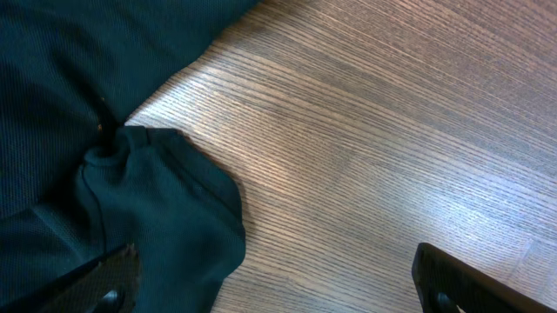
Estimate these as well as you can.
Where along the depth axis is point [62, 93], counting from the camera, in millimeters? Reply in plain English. The distance from the camera to point [62, 93] is 131 millimeters.
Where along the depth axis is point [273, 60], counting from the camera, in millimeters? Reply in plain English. The distance from the camera to point [273, 60] is 161 millimeters.
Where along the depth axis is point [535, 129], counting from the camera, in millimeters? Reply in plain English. The distance from the camera to point [535, 129] is 194 millimeters.
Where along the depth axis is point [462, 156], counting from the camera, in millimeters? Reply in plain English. The distance from the camera to point [462, 156] is 189 millimeters.
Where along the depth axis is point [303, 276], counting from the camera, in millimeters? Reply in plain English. The distance from the camera to point [303, 276] is 189 millimeters.
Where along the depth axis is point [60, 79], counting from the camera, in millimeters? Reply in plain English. The distance from the camera to point [60, 79] is 130 millimeters.
